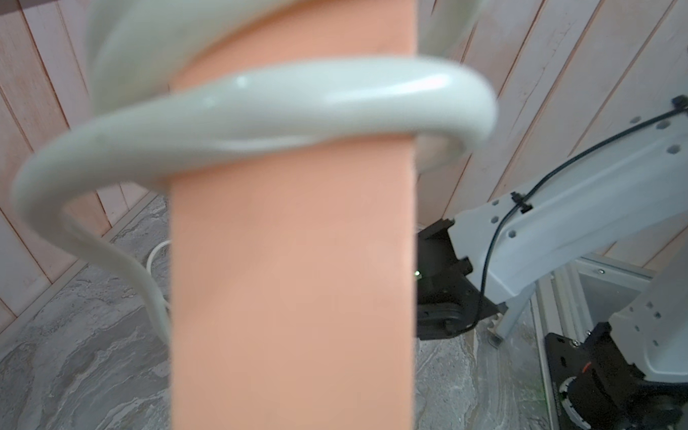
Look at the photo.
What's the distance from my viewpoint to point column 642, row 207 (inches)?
10.3 in

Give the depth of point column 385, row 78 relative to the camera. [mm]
49 mm

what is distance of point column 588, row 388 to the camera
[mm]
465 mm

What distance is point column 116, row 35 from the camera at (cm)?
4.8 cm

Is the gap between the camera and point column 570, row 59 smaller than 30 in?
yes

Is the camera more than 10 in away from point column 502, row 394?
yes

